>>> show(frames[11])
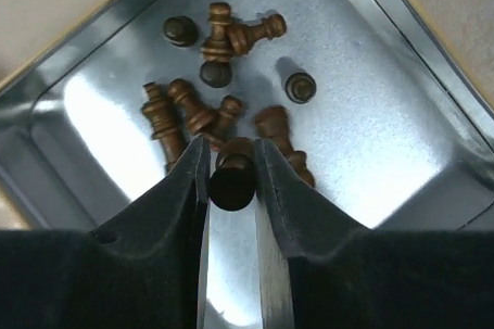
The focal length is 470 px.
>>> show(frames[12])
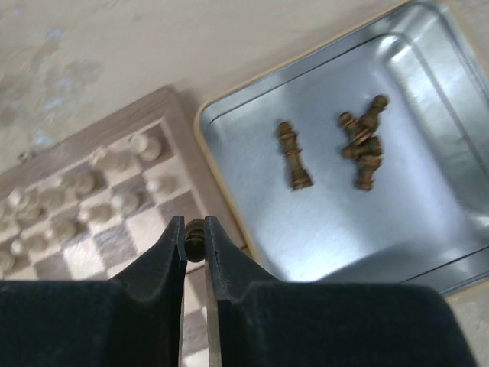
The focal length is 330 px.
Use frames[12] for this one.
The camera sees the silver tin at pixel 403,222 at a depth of 10 inches.
